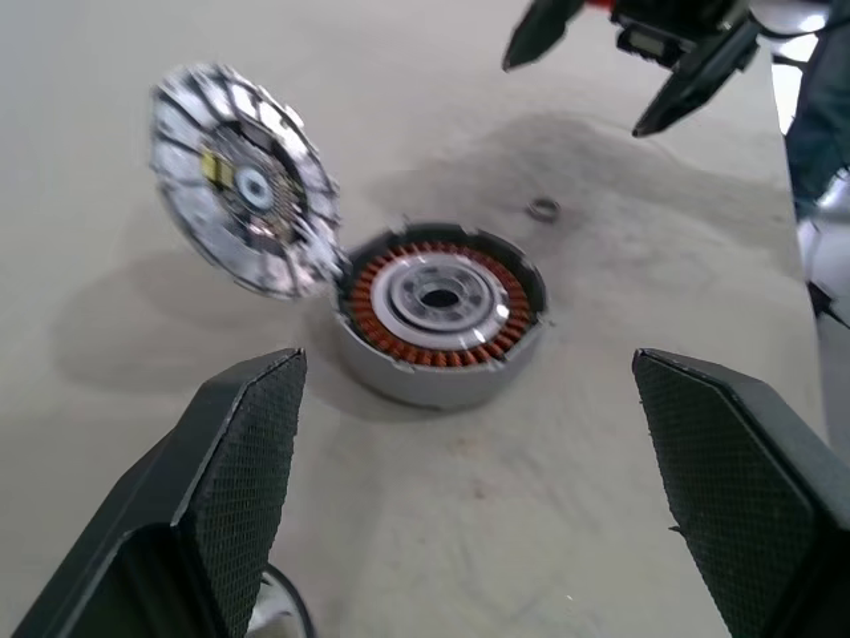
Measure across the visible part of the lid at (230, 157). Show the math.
True span ≈ 9.2 cm
Endpoints: (182, 68), (305, 296)
Span in pixels = sqrt((305 - 182)^2 + (296 - 68)^2) = 259 px
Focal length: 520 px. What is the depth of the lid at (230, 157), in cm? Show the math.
Distance from the camera = focal length * true span / span in pixels = 520 * 9.2 / 259 = 18.5 cm
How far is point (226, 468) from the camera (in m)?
0.07
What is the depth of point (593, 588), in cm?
16.6
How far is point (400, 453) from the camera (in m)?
0.19
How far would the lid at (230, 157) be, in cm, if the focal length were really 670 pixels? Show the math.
Distance from the camera = focal length * true span / span in pixels = 670 * 9.2 / 259 = 23.8 cm
